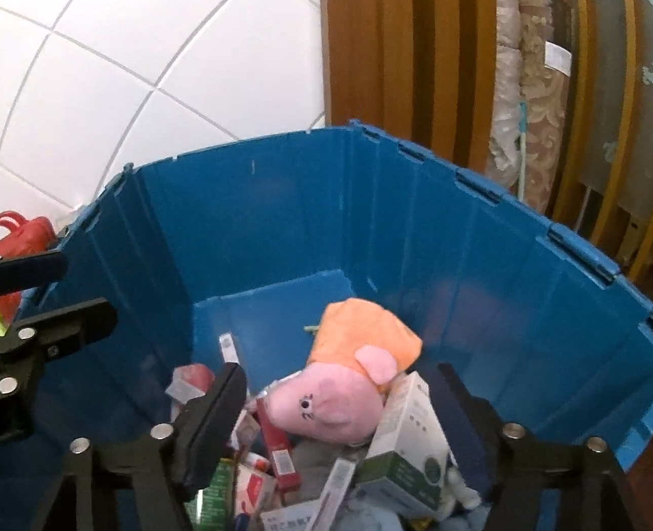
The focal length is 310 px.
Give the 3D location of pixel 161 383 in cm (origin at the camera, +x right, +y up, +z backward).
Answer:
(-20.4, -14.1, -32.6)

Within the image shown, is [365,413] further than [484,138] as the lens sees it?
No

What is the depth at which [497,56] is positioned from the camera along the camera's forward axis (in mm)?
667

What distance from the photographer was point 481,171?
83.7cm

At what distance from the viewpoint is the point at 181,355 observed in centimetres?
42.6

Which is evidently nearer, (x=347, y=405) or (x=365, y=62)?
(x=347, y=405)

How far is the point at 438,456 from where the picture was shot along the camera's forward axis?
0.24m

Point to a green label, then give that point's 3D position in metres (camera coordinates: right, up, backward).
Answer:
[215,500], at (-0.098, -0.199, -0.198)

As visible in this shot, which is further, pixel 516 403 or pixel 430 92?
pixel 430 92

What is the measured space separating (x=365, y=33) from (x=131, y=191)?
23.98 inches

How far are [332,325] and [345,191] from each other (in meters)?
0.29

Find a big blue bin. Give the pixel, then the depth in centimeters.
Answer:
(520, 293), 21.3 centimeters

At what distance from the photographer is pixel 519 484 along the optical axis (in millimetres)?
46

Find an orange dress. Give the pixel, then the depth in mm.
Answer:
(361, 336), 332 mm

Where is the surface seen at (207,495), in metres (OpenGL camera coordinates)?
(-0.104, -0.194, -0.199)

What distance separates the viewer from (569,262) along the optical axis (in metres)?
0.16

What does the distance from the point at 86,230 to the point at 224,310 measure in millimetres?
345

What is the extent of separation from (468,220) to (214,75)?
713 mm

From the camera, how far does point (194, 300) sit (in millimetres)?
581

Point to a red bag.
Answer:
(15,237)

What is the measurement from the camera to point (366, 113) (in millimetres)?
703
